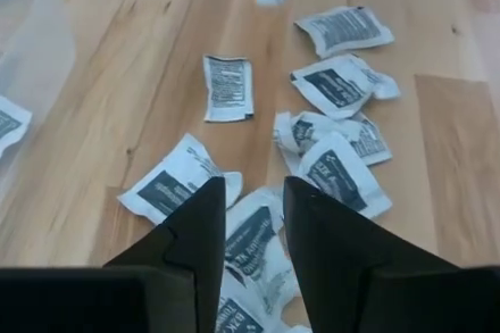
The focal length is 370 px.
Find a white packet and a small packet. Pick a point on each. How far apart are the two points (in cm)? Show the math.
White packet: pixel (186, 168), depth ≈ 19.6 cm
Small packet: pixel (228, 77), depth ≈ 23.3 cm
Offset across the image ≈ 5.8 cm
Depth offset = 23.3 - 19.6 = 3.7 cm
Distance = √(offset across the image² + depth offset²) = √(5.8² + 3.7²) = 6.9 cm
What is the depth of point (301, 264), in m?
0.089
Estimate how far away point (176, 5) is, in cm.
28.4
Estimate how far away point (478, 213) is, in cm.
18.2
